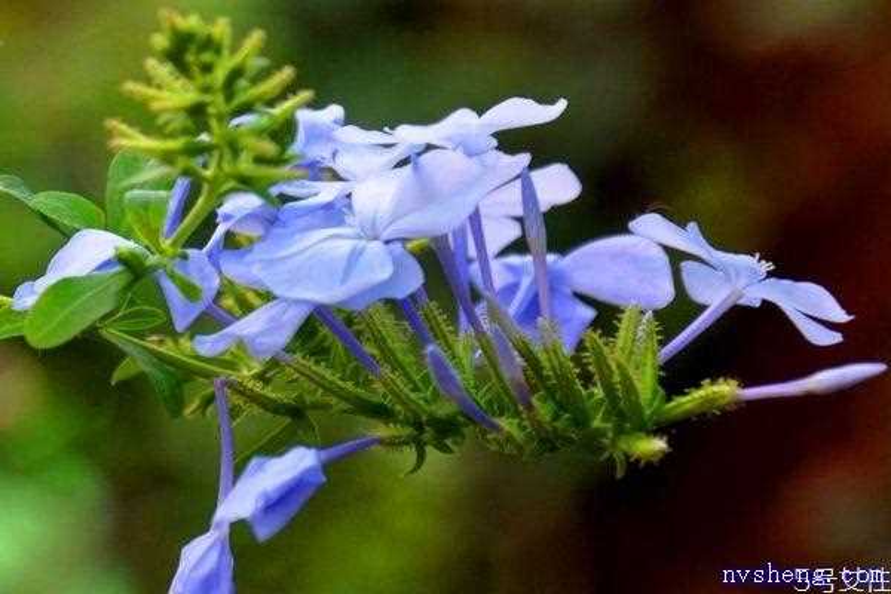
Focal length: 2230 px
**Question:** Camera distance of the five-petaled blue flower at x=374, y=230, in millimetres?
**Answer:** around 221 millimetres

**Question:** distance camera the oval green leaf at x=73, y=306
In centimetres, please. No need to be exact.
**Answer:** around 22 centimetres

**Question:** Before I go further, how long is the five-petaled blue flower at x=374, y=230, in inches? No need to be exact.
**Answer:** around 1 inch

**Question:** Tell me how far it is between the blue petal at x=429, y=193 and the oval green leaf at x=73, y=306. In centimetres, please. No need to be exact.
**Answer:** around 4 centimetres

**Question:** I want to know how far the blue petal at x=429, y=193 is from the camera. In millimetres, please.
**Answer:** around 223 millimetres

